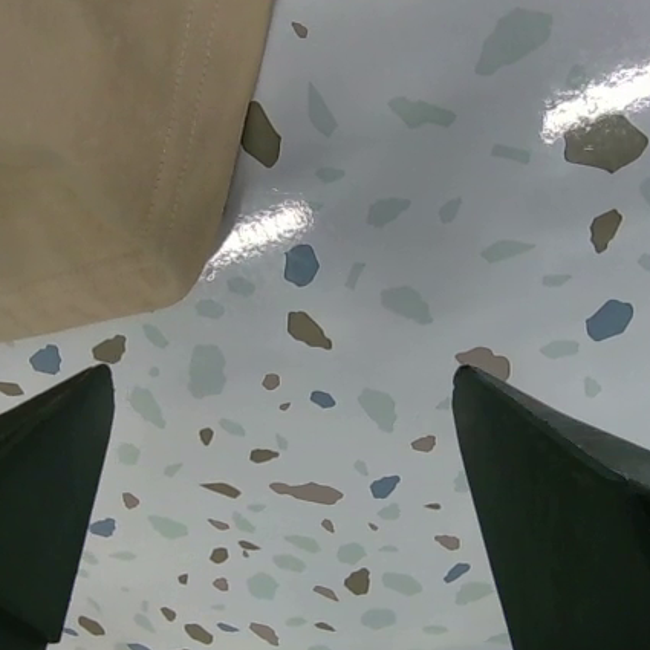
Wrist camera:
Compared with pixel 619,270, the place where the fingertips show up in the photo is lower.
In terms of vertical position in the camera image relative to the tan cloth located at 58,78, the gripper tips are further down.
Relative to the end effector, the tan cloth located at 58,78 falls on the left.
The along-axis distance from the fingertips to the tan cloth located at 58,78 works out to 8 cm.
